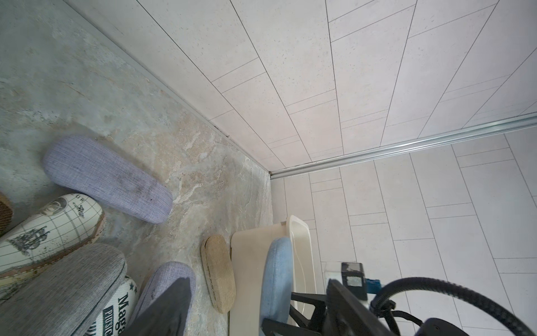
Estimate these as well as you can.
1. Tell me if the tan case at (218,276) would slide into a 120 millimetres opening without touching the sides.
yes
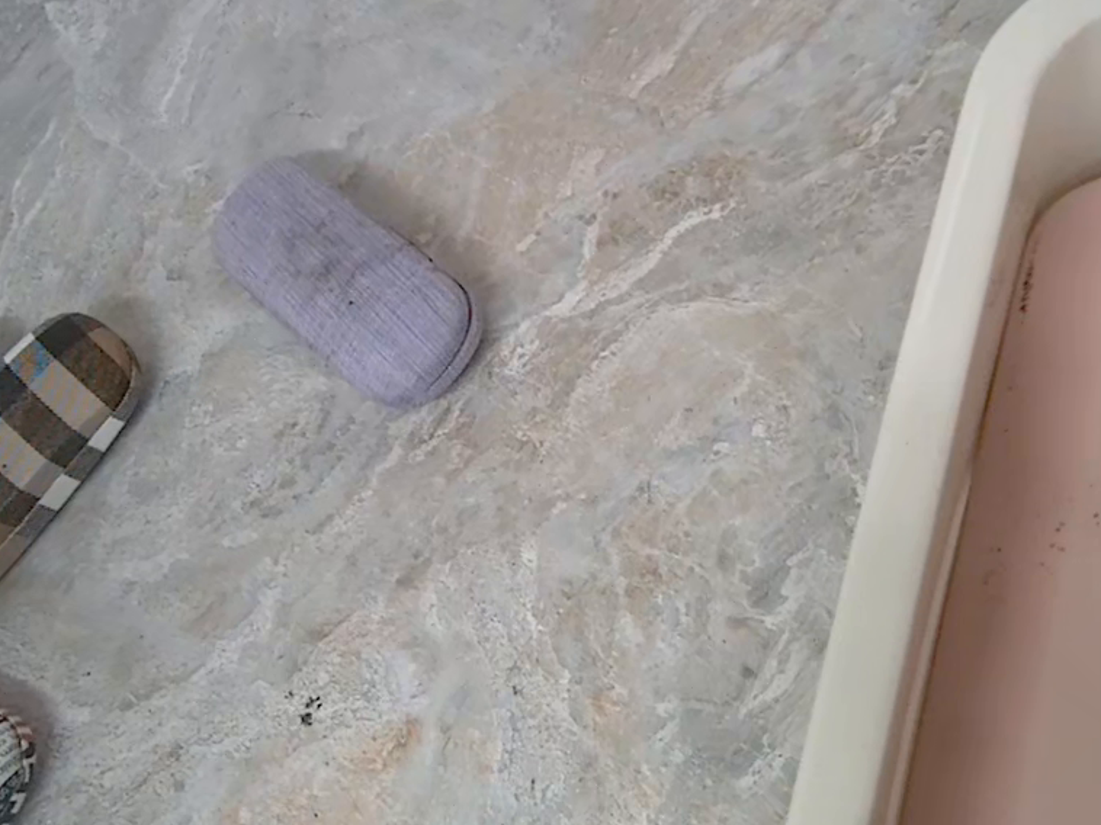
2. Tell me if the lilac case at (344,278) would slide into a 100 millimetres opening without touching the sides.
yes
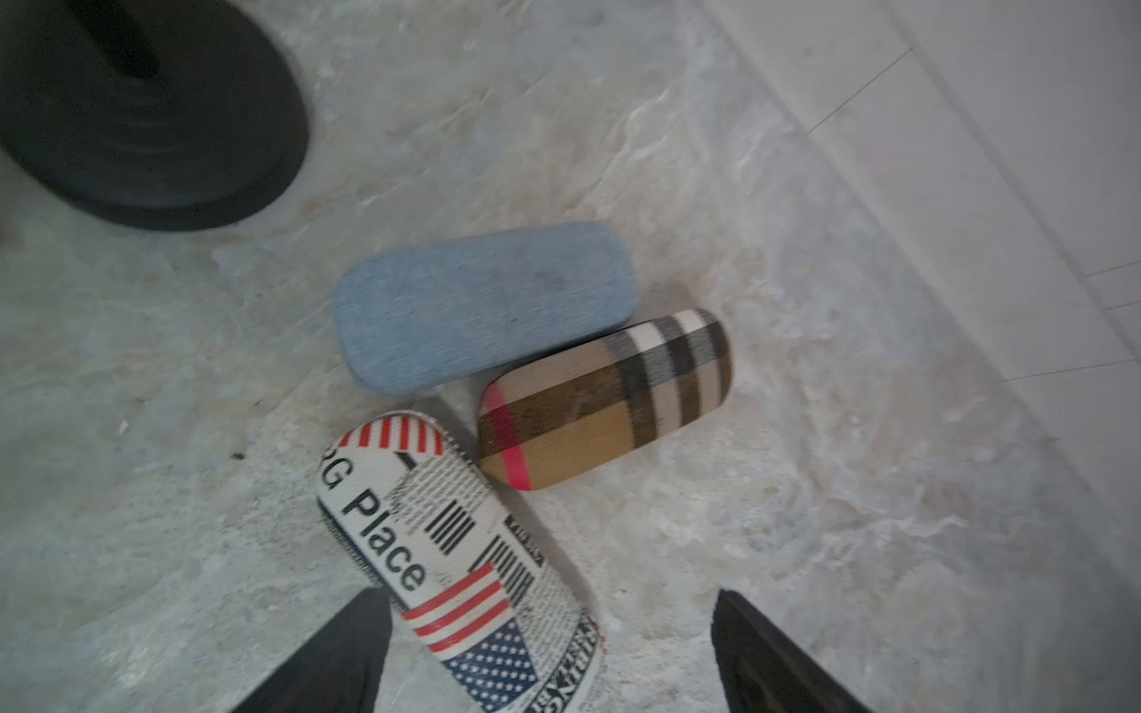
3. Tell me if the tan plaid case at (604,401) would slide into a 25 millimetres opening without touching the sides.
no
